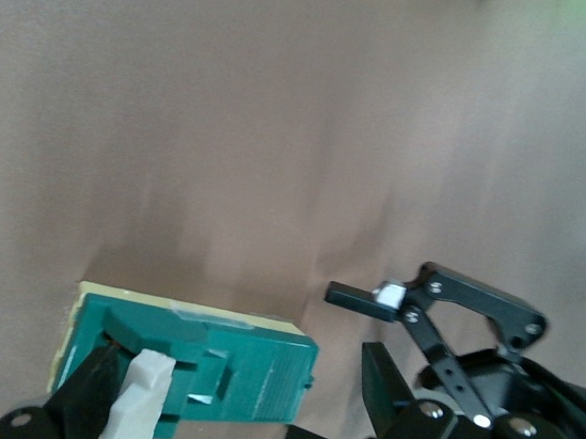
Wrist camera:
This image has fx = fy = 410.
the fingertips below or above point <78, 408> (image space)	above
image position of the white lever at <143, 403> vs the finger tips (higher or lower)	lower
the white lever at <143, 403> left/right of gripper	left
